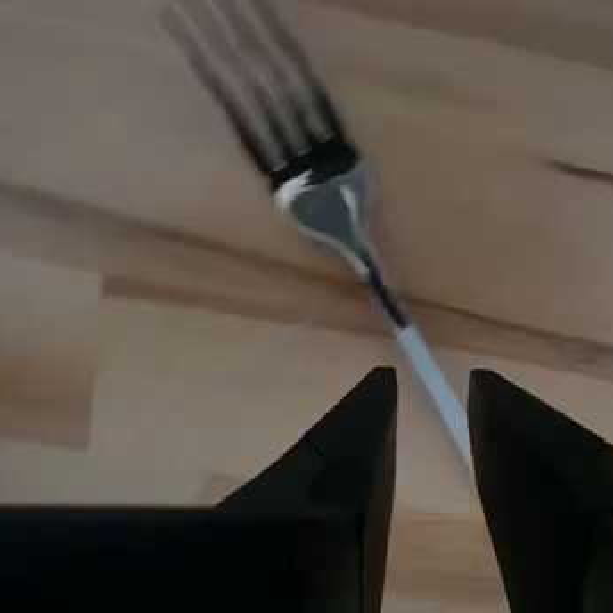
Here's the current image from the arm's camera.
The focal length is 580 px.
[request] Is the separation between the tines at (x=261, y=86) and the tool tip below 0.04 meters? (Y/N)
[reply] N
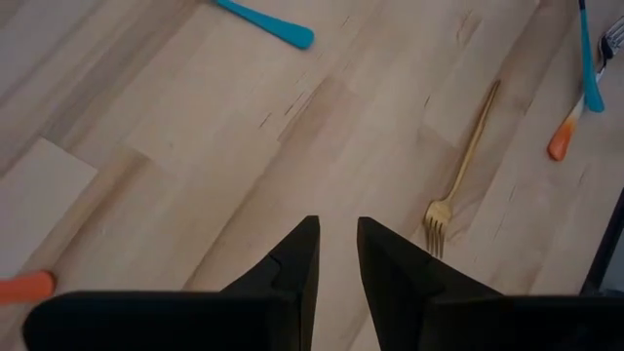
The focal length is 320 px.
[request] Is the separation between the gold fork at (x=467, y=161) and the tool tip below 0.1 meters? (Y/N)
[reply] N
